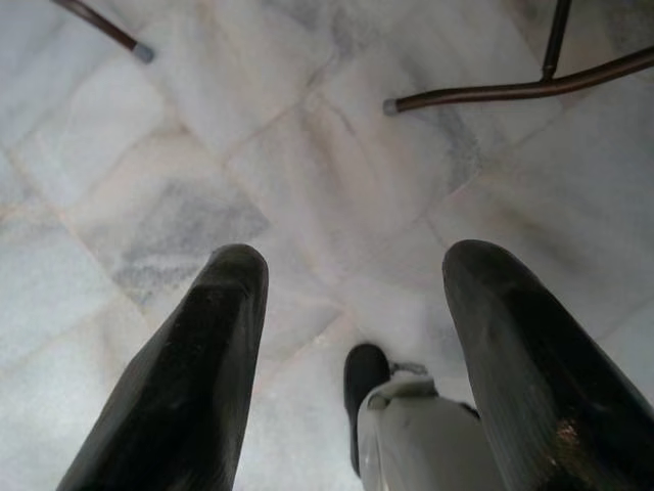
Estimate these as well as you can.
From where this photo was taken, how far away is the point at (92, 330)?
=> Approximately 670mm.
the depth at the point at (239, 183)?
=> 693mm from the camera.
how far is it the marble floor at (307, 154) to the point at (358, 39)
=> Roughly 227mm in a straight line.
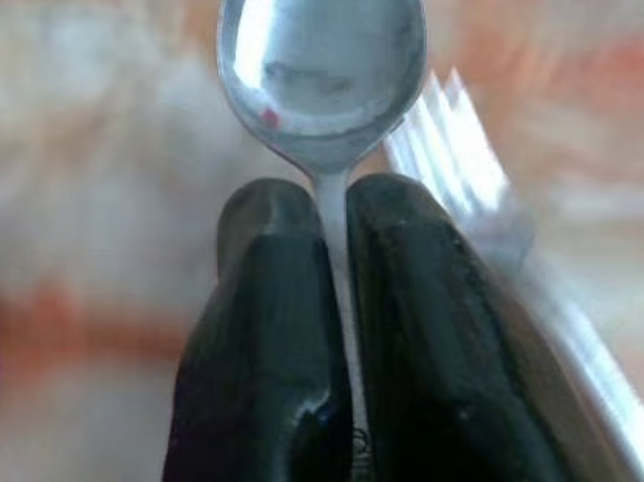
From where this photo was taken, how far away is the spoon at (322, 22)?
=> Approximately 116mm.
the depth at the point at (60, 239)?
=> 161mm from the camera.
how far is it the point at (621, 257) to the spoon at (322, 22)
=> Roughly 93mm in a straight line.
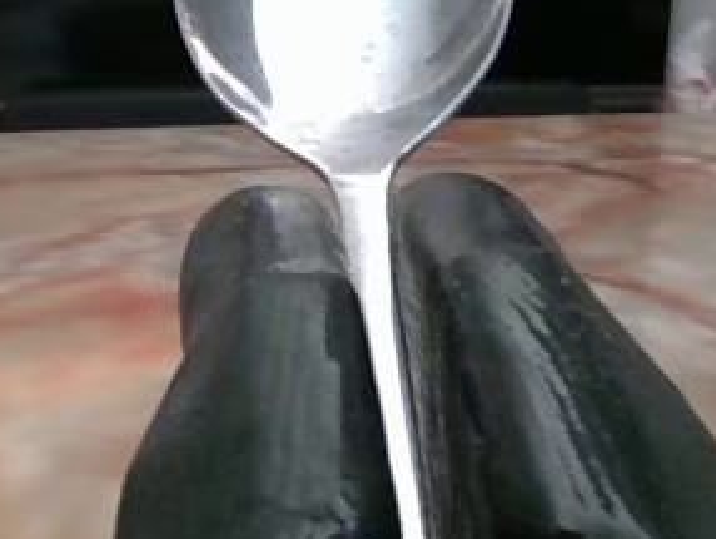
From where this photo was taken, how far away is the point at (669, 287)?
=> Approximately 515mm.
the depth at the point at (351, 154)?
=> 116mm from the camera.
how far is it the point at (351, 154) to the point at (151, 294)
=> Roughly 408mm in a straight line.
